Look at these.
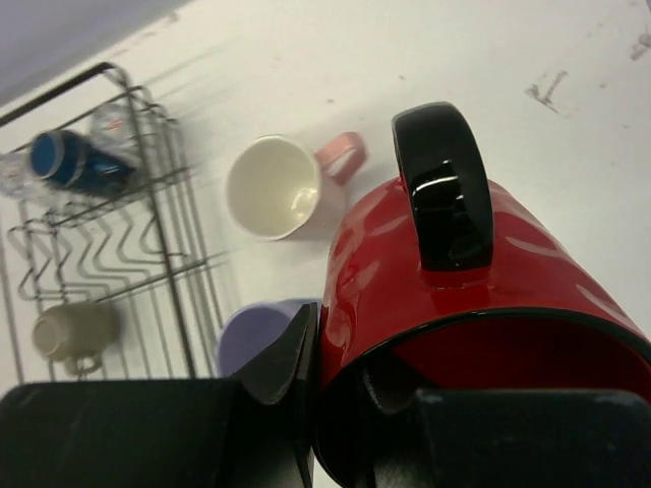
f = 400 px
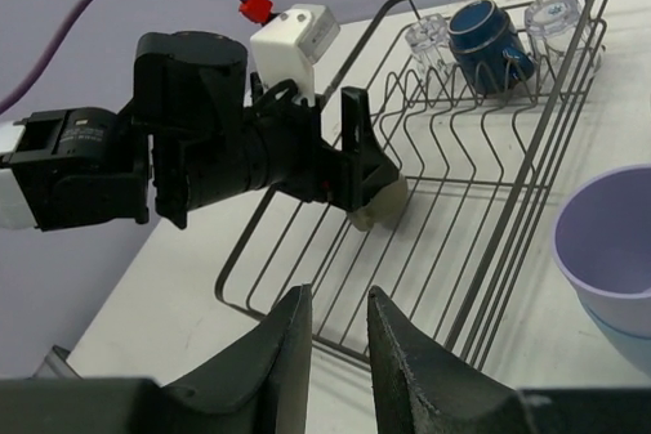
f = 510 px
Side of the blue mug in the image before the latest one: left.
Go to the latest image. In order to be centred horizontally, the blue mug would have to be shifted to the left.
